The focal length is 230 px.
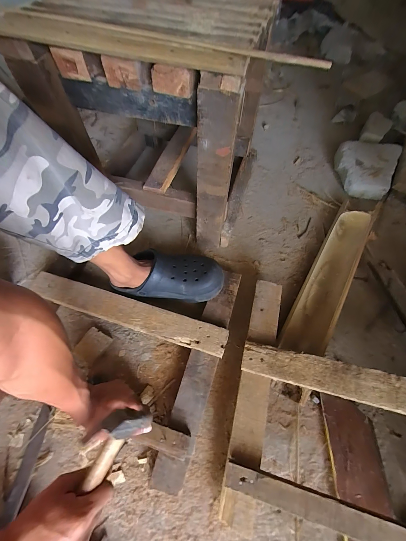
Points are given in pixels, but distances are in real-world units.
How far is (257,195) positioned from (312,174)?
23.1cm

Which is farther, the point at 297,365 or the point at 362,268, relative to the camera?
the point at 362,268

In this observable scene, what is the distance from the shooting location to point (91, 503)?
0.905 feet

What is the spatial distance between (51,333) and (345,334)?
0.59 m

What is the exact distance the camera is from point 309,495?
1.152 ft

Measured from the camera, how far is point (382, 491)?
39.6 centimetres

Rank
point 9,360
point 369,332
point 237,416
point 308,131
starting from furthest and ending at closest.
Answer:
point 308,131, point 369,332, point 237,416, point 9,360

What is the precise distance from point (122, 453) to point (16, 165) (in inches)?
19.76

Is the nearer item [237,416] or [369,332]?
[237,416]

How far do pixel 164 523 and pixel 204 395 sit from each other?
214mm

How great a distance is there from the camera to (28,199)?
24.3cm

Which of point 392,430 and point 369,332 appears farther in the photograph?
point 369,332

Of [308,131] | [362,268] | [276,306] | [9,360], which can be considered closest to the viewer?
[9,360]

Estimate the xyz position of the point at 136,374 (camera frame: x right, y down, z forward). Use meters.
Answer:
(-0.144, 0.226, 0.497)

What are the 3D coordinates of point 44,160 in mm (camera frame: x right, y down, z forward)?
(-158, -109, 229)

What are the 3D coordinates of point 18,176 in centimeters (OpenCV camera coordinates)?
(-18.0, -9.1, 22.5)

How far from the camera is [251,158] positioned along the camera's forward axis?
2.460 feet

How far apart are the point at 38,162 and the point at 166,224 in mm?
458

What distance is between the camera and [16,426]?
0.45 metres

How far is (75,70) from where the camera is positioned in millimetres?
337

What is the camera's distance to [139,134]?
2.561 ft

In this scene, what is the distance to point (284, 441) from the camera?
453mm

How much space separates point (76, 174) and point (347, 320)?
625mm
